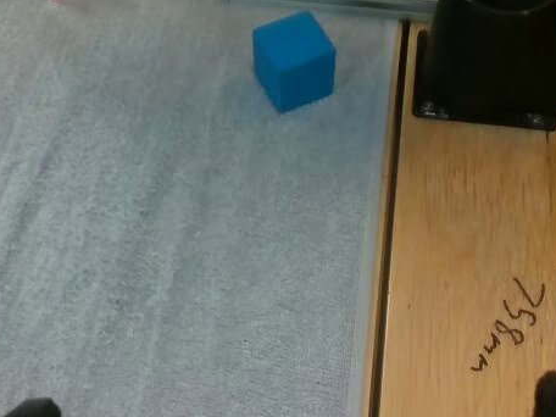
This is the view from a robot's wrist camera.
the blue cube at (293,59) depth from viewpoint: 47.3 cm.
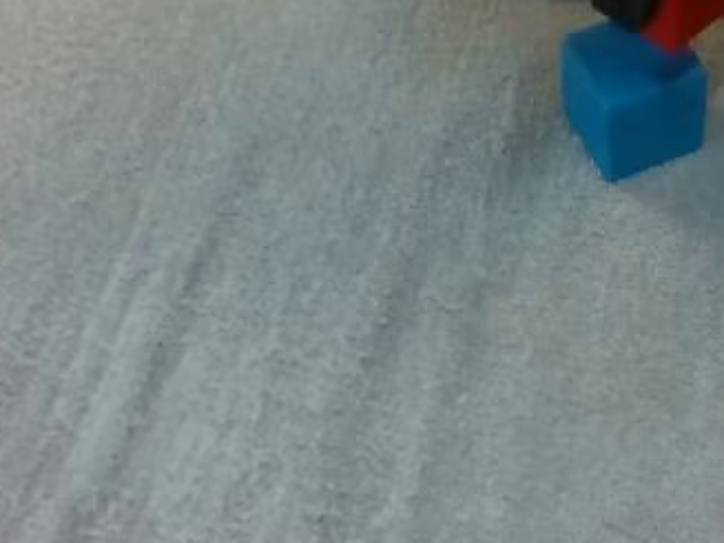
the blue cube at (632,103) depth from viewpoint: 47.3 cm.
